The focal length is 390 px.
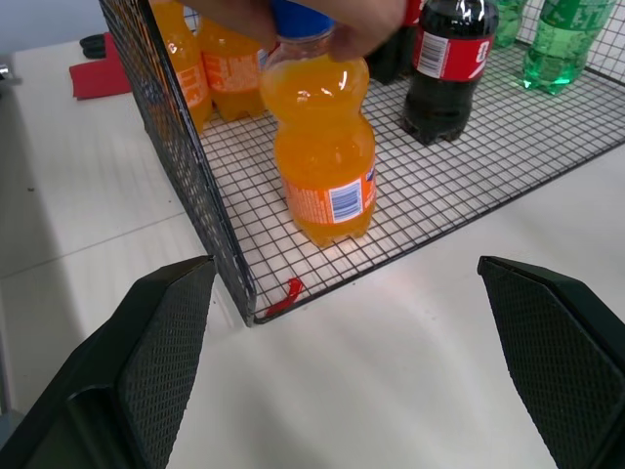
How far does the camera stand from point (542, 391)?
7.6cm

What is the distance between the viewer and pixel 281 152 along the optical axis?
24.0cm

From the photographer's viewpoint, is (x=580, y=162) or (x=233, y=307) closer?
(x=233, y=307)

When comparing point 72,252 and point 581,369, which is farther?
point 72,252

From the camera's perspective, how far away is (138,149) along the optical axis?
0.36 m

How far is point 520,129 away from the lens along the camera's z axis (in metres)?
0.38

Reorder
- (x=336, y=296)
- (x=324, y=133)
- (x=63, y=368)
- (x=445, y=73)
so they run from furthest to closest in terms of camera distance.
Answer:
(x=445, y=73) → (x=336, y=296) → (x=324, y=133) → (x=63, y=368)

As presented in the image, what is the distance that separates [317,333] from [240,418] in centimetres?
6.4

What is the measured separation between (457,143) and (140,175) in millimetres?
294

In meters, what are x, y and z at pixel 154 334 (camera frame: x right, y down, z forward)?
(-0.027, 0.017, 0.067)

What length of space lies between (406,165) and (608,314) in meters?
0.29

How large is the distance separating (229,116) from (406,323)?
0.868 feet

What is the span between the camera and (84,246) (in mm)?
285

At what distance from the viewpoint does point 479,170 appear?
341 millimetres

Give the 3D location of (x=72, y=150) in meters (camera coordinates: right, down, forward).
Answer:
(-0.228, -0.081, 0.365)

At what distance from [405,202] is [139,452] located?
28.0cm

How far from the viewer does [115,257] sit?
27.8 cm

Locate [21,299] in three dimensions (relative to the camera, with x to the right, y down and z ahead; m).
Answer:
(-0.192, 0.042, 0.253)

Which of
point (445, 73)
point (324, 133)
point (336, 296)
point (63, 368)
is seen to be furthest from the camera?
point (445, 73)

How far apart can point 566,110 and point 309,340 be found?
37.5cm

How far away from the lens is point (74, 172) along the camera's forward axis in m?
0.34

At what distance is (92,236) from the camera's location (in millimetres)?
292
